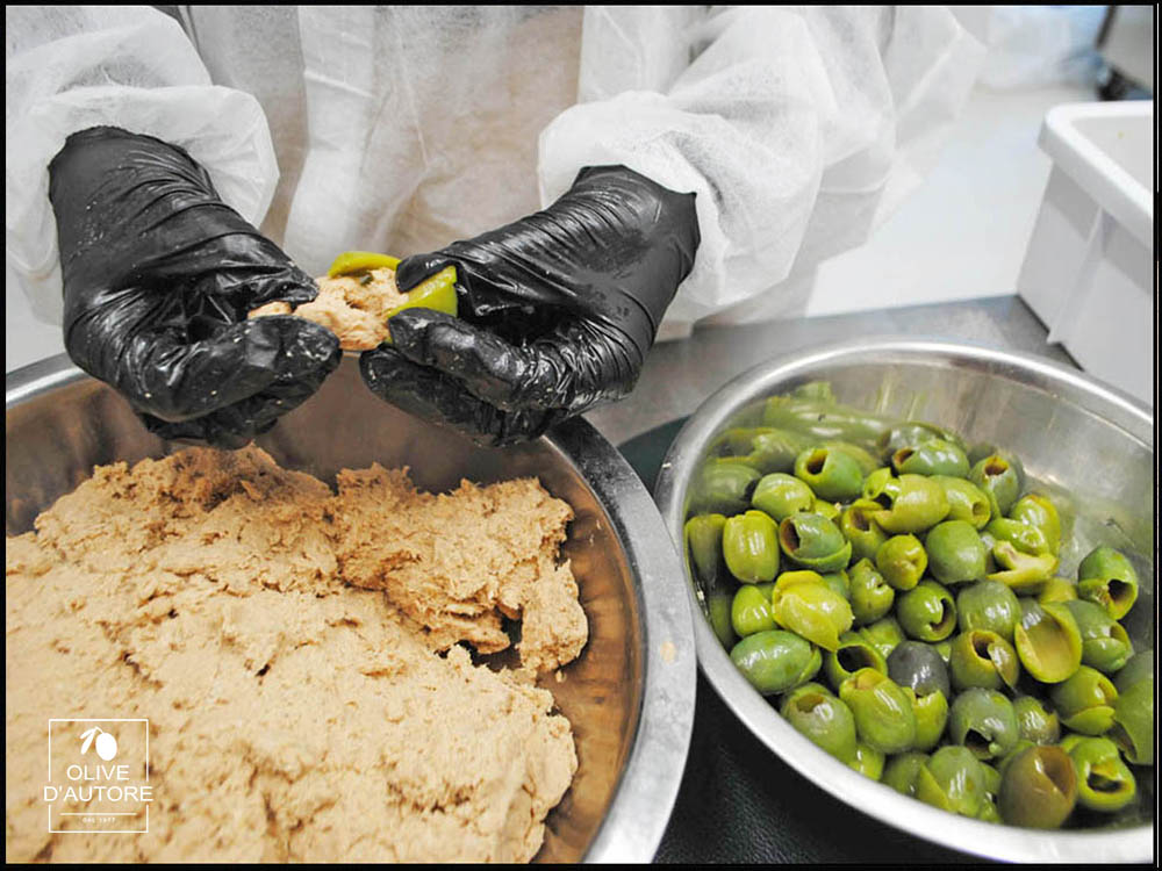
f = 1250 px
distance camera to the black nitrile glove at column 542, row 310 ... 0.502 metres.
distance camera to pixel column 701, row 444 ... 0.541 metres.
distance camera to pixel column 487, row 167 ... 0.612 metres.
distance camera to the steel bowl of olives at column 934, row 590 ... 0.523 metres.
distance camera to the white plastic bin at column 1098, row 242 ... 0.681 metres.
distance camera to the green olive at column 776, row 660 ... 0.486 metres.
